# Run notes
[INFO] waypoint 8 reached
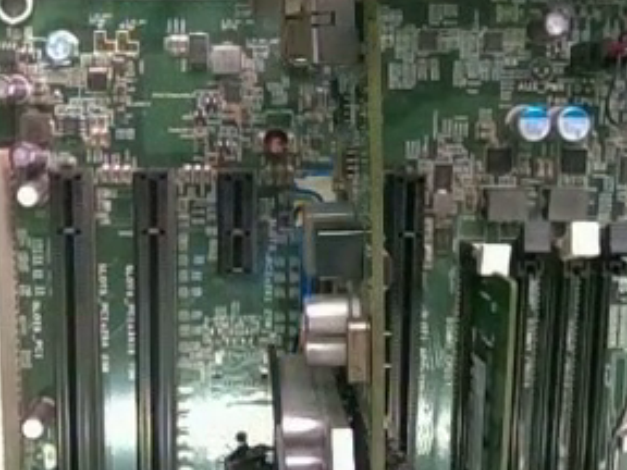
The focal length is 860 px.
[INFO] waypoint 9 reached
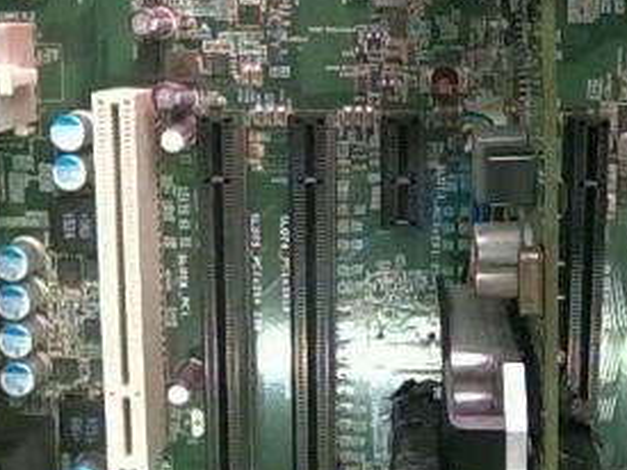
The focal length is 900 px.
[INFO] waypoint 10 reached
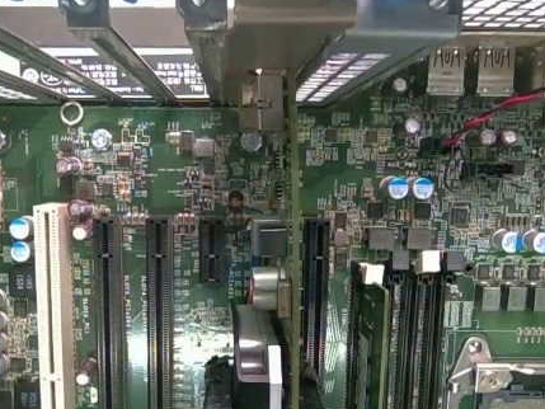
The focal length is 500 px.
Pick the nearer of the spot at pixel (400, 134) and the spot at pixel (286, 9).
That's the spot at pixel (286, 9).
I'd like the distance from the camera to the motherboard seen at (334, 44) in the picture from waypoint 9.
About 200 millimetres from the camera.
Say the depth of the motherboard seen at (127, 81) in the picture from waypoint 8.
Estimated at 208 millimetres.
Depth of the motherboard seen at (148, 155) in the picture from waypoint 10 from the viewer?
Its depth is about 193 millimetres.
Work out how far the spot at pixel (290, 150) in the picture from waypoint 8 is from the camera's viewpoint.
Approximately 212 millimetres.
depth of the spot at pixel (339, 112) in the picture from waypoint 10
The spot at pixel (339, 112) in the picture from waypoint 10 sits about 198 millimetres away.
